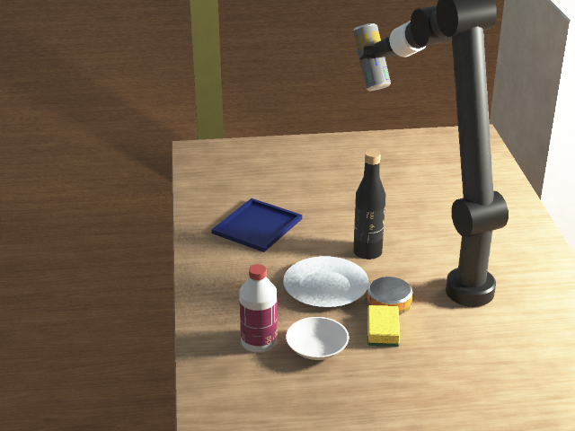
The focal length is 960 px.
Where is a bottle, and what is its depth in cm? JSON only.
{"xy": [258, 312], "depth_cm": 167.5}
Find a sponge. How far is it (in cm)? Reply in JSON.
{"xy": [383, 326], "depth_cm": 174.2}
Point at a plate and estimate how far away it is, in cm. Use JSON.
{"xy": [325, 281], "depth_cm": 189.9}
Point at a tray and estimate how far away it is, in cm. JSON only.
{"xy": [257, 224], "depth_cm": 207.4}
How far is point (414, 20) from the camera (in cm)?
182.5
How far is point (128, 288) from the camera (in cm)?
313.7
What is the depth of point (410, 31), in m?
1.860
